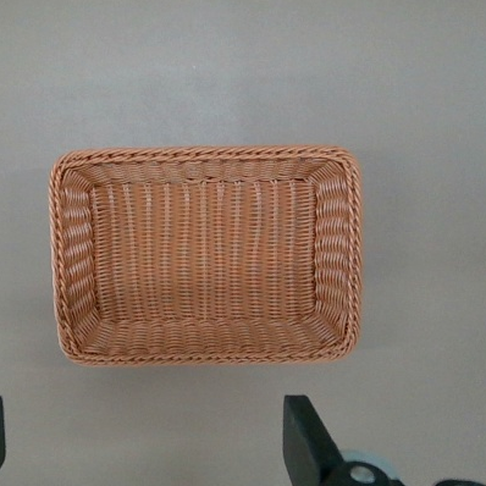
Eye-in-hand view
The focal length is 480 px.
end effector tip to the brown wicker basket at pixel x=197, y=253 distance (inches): 16.7
